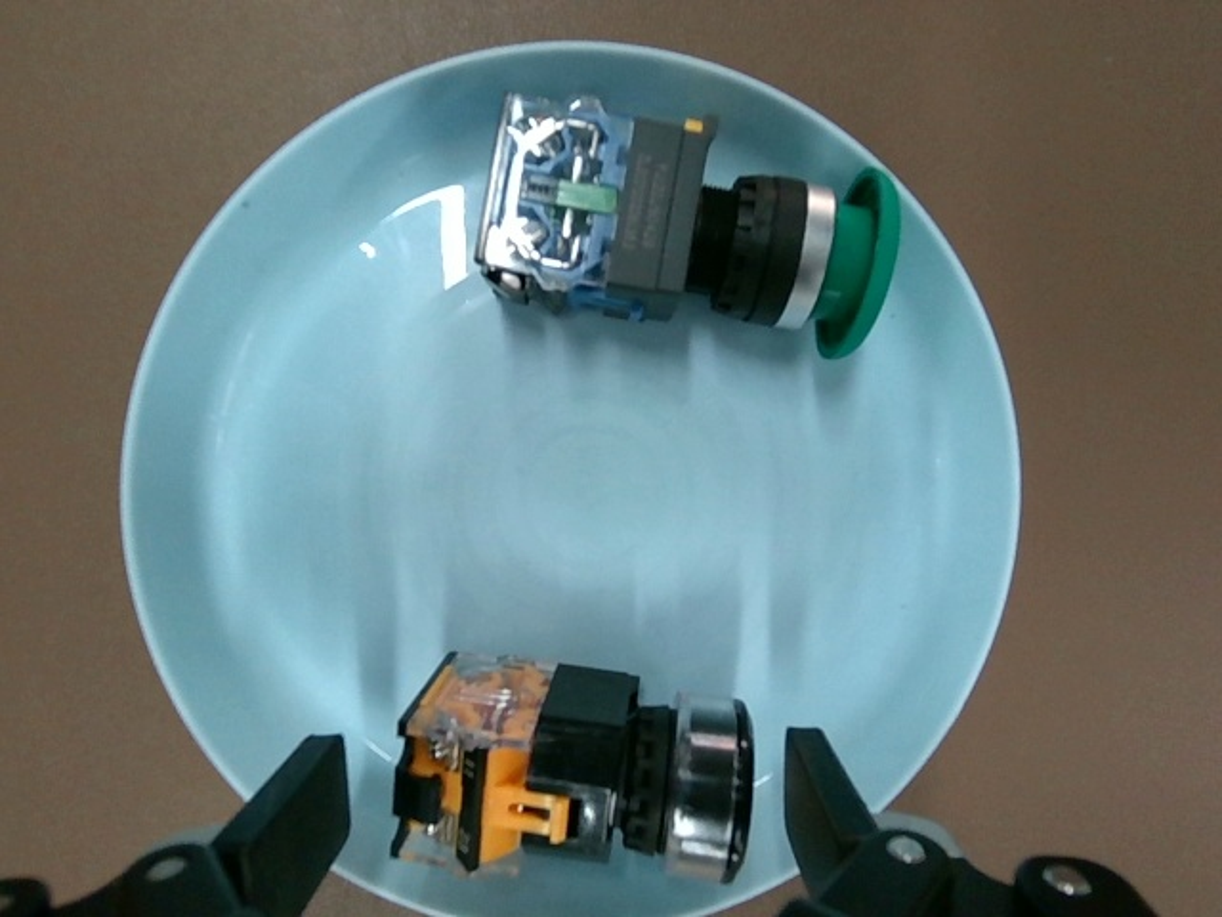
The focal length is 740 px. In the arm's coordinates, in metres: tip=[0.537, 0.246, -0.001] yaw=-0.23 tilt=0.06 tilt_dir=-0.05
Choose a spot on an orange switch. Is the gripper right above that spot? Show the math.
Orange switch: pixel (573, 763)
Where the gripper would land: (570, 746)
Offset right in the image ≈ 0.000 m
Offset up in the image ≈ 0.007 m (measured parallel to the ground, though from here the point appears below the landing spot)
Image right, in the arm's axes = (cos(yaw), sin(yaw)) = (cos(-0.23), sin(-0.23)) = (0.974, -0.228)
Image up, in the arm's axes = (-sin(yaw), cos(yaw)) = (0.228, 0.974)
Move = offset right × image right + offset up × image up = 0.000 × (0.974, -0.228) + 0.007 × (0.228, 0.974) = (0.002, 0.007) m
Goal = tip + move = (0.537, 0.246) + (0.002, 0.007) = (0.539, 0.253) m
Length of the move = √(0.002² + 0.007²) = 0.007 m
Lined up (within 0.02 m)? 0.007 < 0.02, so yes
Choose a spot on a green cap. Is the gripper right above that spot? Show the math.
Green cap: pixel (862, 264)
Where the gripper would land: (570, 746)
Offset right in the image ≈ 0.058 m
Offset up in the image ≈ 0.102 m
Image right, in the arm's axes = (cos(yaw), sin(yaw)) = (cos(-0.23), sin(-0.23)) = (0.974, -0.228)
Image up, in the arm's axes = (-sin(yaw), cos(yaw)) = (0.228, 0.974)
Move = offset right × image right + offset up × image up = 0.058 × (0.974, -0.228) + 0.102 × (0.228, 0.974) = (0.080, 0.086) m
Goal = tip + move = (0.537, 0.246) + (0.080, 0.086) = (0.617, 0.332) m
Length of the move = √(0.080² + 0.086²) = 0.117 m
Lined up (within 0.02 m)? 0.117 ≥ 0.02, so no
